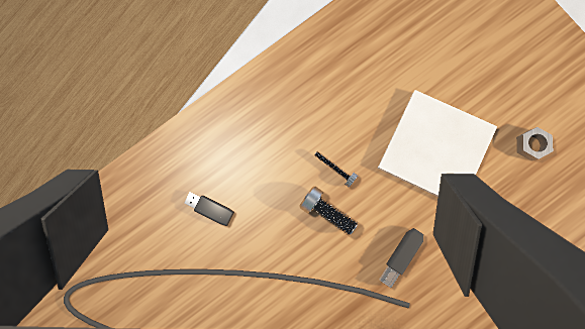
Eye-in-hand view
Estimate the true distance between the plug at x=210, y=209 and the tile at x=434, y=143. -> approx 21.6 cm
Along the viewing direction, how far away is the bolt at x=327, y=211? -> Approximately 39.7 cm.
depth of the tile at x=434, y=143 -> The tile at x=434, y=143 sits about 40.9 cm away.
